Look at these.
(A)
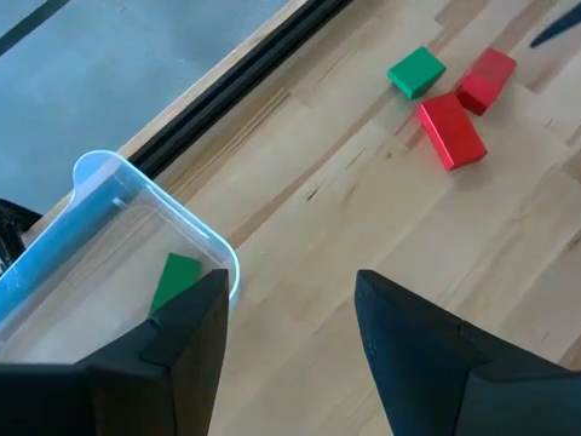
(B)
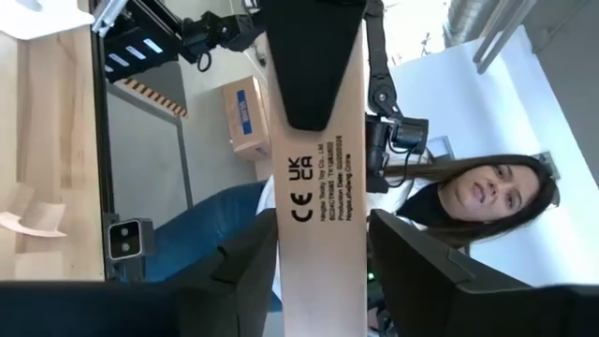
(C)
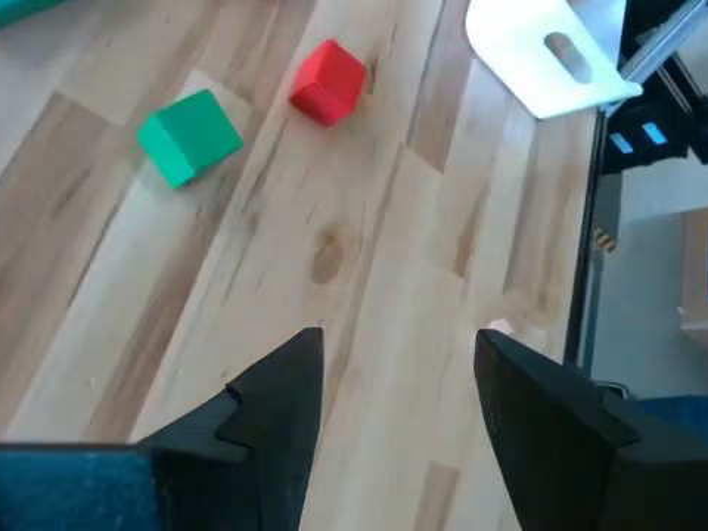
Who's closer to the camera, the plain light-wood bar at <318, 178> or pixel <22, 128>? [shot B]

The plain light-wood bar at <318, 178> is in front.

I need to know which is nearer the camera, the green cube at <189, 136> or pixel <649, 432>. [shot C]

Pixel <649, 432> is closest.

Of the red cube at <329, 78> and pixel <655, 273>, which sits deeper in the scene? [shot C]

Pixel <655, 273> sits farther back.

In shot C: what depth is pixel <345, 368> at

Depth: 11.1 inches.

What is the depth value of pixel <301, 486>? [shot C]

Approximately 3.3 inches.

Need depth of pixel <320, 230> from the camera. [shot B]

3.9 inches.

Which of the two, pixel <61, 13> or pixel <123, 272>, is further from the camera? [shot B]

Pixel <123, 272> is deeper.

